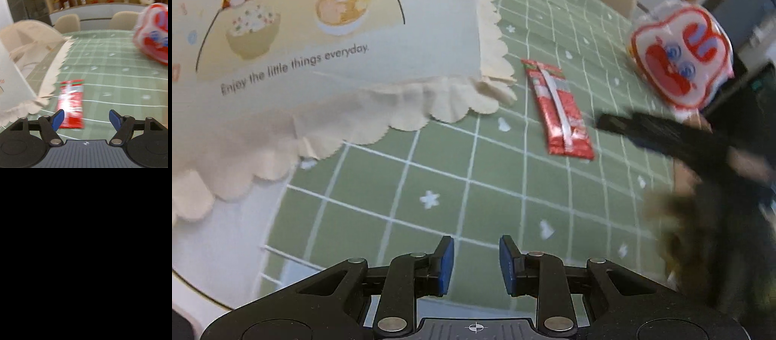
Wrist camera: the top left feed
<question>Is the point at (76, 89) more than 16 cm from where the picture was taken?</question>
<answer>Yes</answer>
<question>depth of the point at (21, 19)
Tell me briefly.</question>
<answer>Its depth is about 129.5 cm.</answer>
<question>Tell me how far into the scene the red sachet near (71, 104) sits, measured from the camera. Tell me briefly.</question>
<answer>Approximately 24.0 cm.</answer>
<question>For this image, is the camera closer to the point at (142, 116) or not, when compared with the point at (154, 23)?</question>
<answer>Yes</answer>
